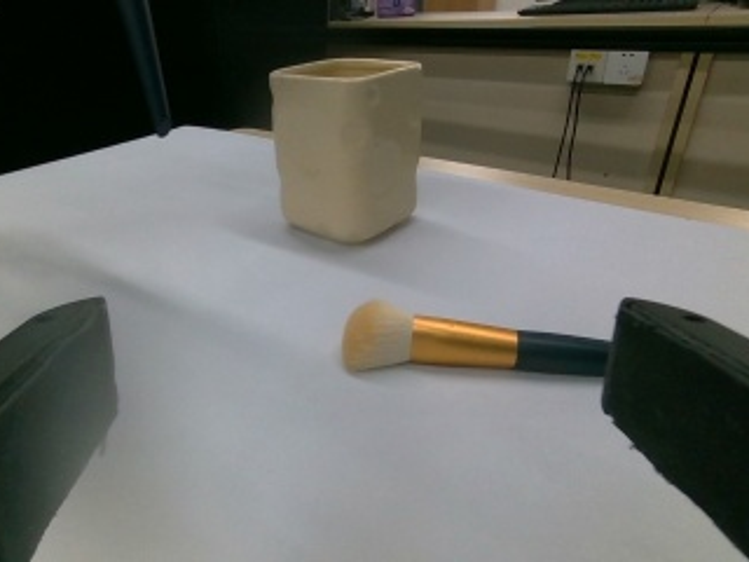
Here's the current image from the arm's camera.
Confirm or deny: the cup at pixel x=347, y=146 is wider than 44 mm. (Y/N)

Y

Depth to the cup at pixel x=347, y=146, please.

30.8 cm

